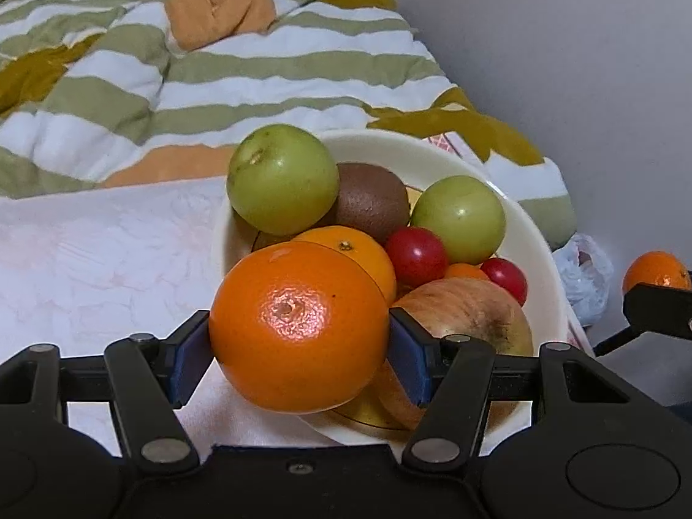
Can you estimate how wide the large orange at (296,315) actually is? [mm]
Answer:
about 53 mm
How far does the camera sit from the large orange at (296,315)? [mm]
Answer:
about 122 mm
